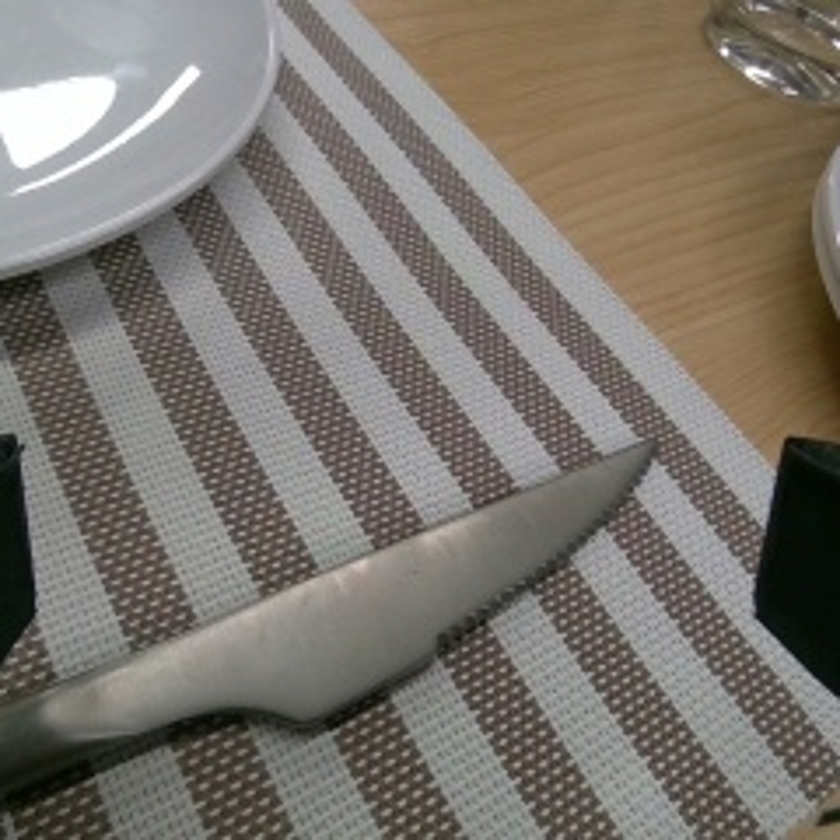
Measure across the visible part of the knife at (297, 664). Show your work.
Physical span: about 2.0 cm
Opposite edges: (270, 598), (319, 718)
Span in the image = sqrt((319 - 270)^2 + (718 - 598)^2) = 130 px
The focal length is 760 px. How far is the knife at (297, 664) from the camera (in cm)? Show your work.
Depth = focal length * physical span / span in the image = 760 * 2.0 / 130 = 11.7 cm
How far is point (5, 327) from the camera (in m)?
0.15
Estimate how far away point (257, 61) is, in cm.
18.7
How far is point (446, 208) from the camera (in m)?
0.20
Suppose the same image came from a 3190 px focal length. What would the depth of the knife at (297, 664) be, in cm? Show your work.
Depth = focal length * physical span / span in the image = 3190 * 2.0 / 130 = 49.1 cm
